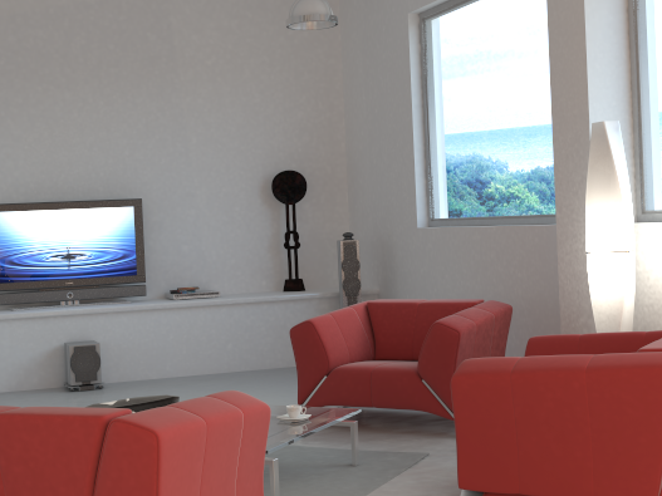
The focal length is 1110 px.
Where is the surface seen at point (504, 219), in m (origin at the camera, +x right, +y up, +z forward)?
(1.27, 0.21, 8.31)

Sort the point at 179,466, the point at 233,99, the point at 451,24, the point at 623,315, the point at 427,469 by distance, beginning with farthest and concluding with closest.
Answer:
the point at 233,99 > the point at 451,24 > the point at 623,315 > the point at 427,469 > the point at 179,466

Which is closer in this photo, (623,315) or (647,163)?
(623,315)

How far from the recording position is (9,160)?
964 cm

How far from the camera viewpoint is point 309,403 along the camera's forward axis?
700 cm

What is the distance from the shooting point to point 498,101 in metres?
8.36

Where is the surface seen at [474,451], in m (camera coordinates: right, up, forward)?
(0.60, -0.85, 4.74)

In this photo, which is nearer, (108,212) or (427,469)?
(427,469)

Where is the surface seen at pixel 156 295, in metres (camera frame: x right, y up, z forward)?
(-1.60, -0.44, 10.14)

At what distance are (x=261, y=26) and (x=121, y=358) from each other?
11.2 feet

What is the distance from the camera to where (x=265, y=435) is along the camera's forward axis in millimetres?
4150

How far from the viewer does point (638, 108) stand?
6805 mm

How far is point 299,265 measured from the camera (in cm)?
1064

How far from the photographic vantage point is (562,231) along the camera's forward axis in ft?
23.2

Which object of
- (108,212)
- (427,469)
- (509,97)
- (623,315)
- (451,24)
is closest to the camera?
(427,469)

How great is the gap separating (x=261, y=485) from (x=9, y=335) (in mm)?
5469

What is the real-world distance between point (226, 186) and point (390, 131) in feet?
5.41

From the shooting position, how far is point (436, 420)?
7.15 meters

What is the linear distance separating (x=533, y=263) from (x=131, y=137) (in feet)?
13.4

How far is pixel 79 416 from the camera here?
134 inches

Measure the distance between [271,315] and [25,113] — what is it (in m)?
2.83

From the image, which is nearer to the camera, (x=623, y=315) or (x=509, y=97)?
(x=623, y=315)

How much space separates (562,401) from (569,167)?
2.73 metres
